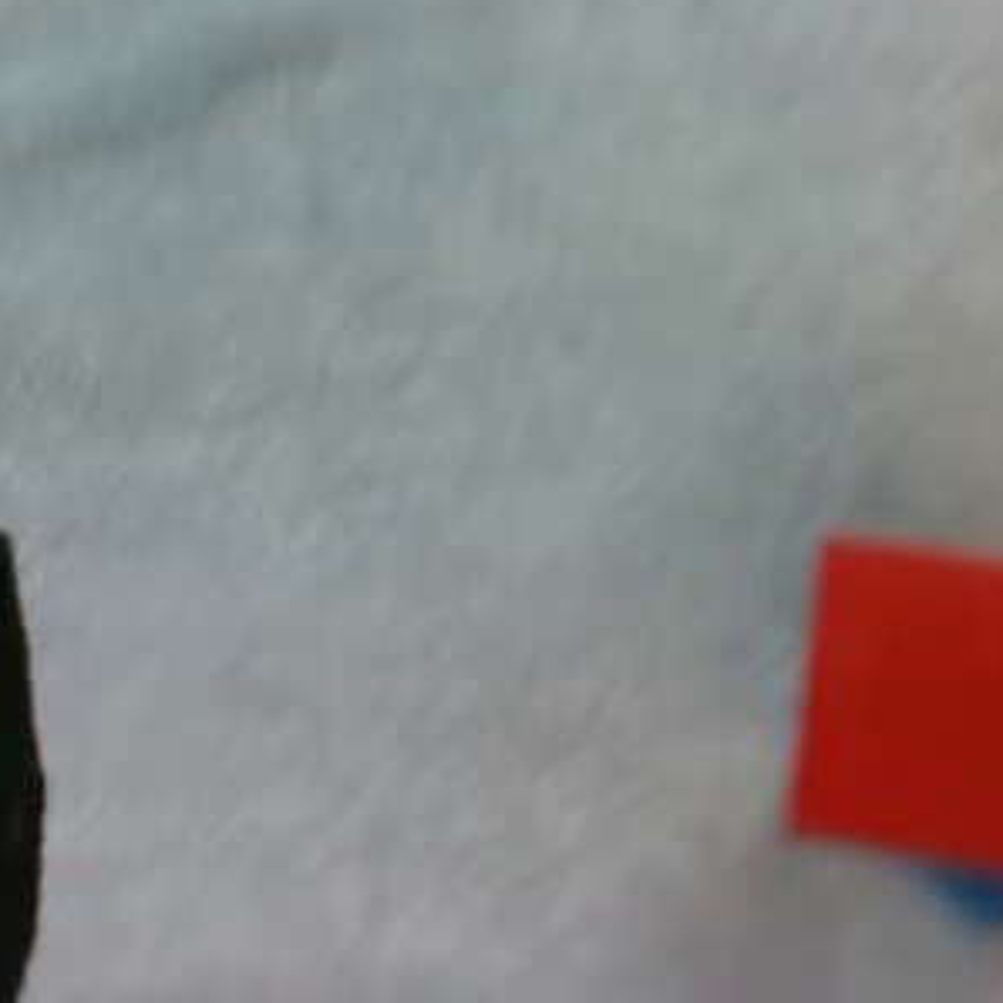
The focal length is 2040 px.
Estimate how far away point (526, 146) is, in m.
0.400
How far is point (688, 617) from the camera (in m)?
0.370
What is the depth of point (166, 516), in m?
0.385
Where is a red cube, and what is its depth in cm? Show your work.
Position in the image: (954, 705)
Edges: (931, 859), (970, 555)
Apparent size = √((970 - 931)² + (859 - 555)²) = 306 px
Actual size ≈ 4.2 cm
Depth = focal length × actual size / apparent size = 2040 × 4.2 / 306 = 28.0 cm
